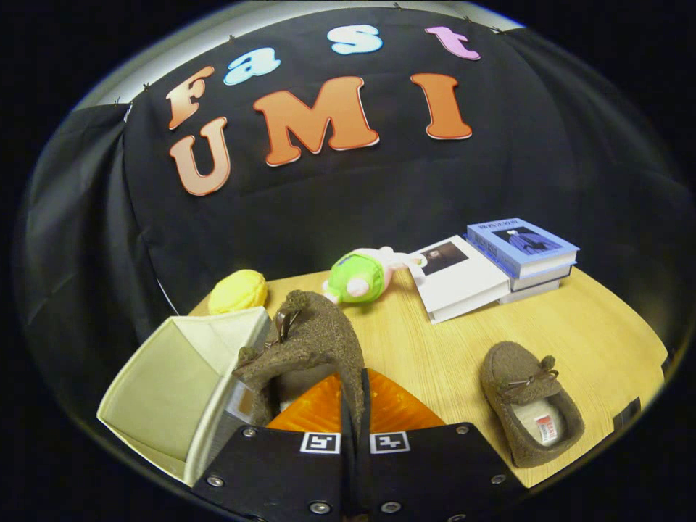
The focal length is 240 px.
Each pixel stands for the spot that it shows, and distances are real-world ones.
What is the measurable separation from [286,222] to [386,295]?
1.438 ft

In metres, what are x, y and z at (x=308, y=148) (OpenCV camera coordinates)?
(-0.122, -0.393, 0.641)

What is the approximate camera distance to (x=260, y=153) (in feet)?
2.140

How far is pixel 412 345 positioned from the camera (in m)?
0.349

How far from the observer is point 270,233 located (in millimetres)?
768

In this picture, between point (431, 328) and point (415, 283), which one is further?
point (415, 283)

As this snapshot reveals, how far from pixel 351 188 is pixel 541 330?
64.1 cm

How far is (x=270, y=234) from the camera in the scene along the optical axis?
76.9 centimetres

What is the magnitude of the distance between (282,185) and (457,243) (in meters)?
0.548

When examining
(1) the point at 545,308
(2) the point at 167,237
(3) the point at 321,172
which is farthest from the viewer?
(2) the point at 167,237

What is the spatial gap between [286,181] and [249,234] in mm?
247

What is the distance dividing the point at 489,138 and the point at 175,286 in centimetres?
143.4

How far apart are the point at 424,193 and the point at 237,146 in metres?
0.637

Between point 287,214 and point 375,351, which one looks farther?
point 287,214

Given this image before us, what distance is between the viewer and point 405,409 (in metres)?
0.083

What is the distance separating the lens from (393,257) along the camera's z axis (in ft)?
1.531

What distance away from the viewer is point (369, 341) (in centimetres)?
37.9

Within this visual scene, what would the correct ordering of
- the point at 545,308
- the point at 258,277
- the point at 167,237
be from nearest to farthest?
the point at 545,308, the point at 258,277, the point at 167,237

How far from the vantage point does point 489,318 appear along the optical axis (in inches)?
13.91

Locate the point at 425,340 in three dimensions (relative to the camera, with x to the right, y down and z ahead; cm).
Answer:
(12.6, 14.7, 35.1)

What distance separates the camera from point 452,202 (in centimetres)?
68.9

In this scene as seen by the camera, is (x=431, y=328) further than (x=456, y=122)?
No

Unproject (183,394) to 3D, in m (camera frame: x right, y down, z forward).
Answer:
(-0.246, 0.219, 0.227)
